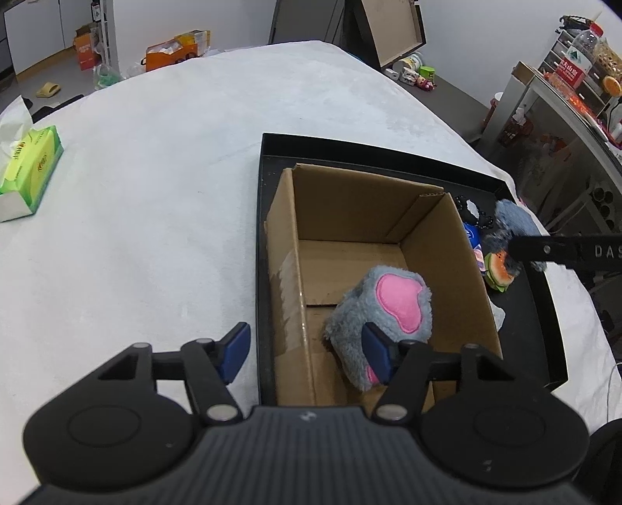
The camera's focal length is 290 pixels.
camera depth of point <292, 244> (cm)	17.4
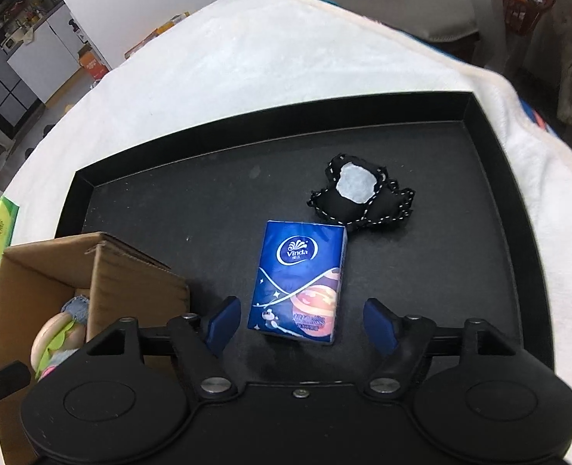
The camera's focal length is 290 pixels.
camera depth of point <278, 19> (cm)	35.8
